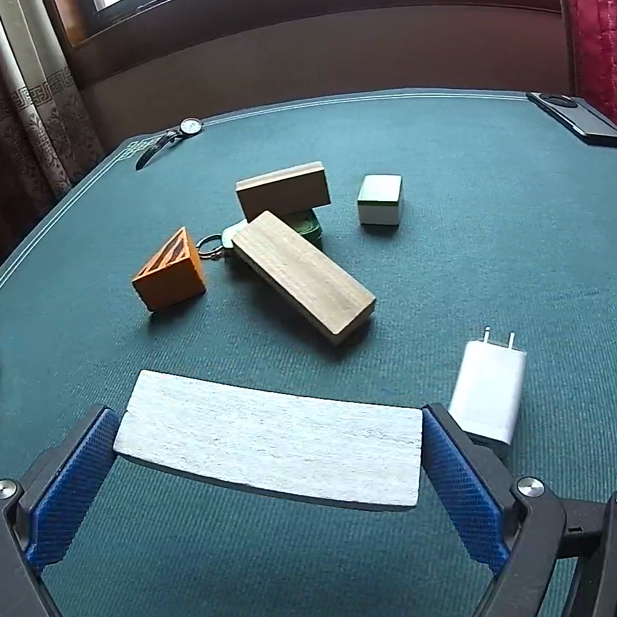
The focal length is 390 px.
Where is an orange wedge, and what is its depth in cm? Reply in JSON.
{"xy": [170, 272], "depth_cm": 23.7}
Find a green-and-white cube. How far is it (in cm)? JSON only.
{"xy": [381, 198], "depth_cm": 24.7}
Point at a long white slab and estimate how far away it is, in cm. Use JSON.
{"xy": [274, 444], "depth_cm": 9.8}
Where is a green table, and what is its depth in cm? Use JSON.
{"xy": [549, 247], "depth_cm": 20.5}
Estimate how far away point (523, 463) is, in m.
0.126
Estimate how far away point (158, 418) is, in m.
0.107
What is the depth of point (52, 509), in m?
0.067
